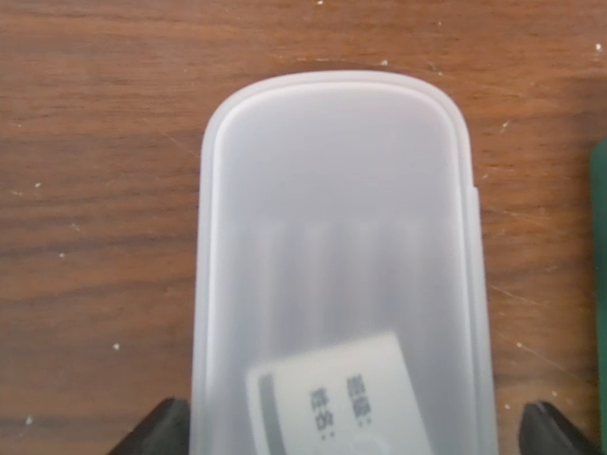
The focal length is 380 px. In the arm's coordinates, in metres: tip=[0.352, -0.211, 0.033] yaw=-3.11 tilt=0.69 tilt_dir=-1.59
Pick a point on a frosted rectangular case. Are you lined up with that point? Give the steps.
Frosted rectangular case: at (342, 275)
Where the gripper would land if lowered vertically: (360, 404)
Error right in the image ≈ -0.005 m
Error up in the image ≈ 0.028 m
Image right, in the arm's axes = (cos(yaw), sin(yaw)) = (cos(-3.11), sin(-3.11)) = (-1.000, -0.032)
Image up, in the arm's axes = (-sin(yaw), cos(yaw)) = (0.032, -1.000)
Move = error right × image right + error up × image up = -0.005 × (-1.000, -0.032) + 0.028 × (0.032, -1.000) = (0.006, -0.028) m
New position = tip + move = (0.352, -0.211) + (0.006, -0.028) = (0.358, -0.239) m
Distance to move = √(0.006² + (-0.028)²) = 0.029 m
Lined up (within 0.02 m)? 0.029 ≥ 0.02, so no
